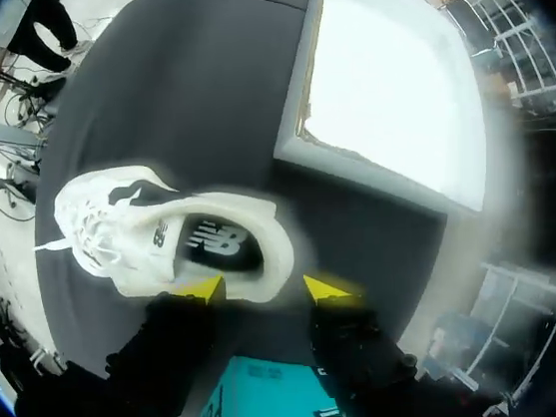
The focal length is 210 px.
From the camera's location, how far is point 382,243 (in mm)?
271

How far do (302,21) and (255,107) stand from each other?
182mm

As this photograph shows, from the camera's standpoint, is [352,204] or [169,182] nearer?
[169,182]

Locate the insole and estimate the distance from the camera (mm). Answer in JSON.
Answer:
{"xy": [214, 244], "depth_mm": 195}

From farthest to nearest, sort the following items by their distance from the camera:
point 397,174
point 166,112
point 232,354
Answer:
point 232,354 → point 166,112 → point 397,174

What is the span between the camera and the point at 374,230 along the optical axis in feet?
0.87

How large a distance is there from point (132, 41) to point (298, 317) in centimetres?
48.4

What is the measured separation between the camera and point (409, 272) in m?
0.29

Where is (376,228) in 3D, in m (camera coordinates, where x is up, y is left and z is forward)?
(-0.029, -0.136, 0.267)

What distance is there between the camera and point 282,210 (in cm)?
24.3

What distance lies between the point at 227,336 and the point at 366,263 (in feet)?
0.71

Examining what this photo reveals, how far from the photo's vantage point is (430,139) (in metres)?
0.17

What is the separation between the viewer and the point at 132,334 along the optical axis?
0.733 ft

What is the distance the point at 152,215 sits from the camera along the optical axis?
13.0 cm

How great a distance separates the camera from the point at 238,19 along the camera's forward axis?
21.3 cm

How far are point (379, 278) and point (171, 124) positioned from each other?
0.35 metres

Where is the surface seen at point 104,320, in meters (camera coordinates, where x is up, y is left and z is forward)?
(-0.185, 0.271, 0.213)
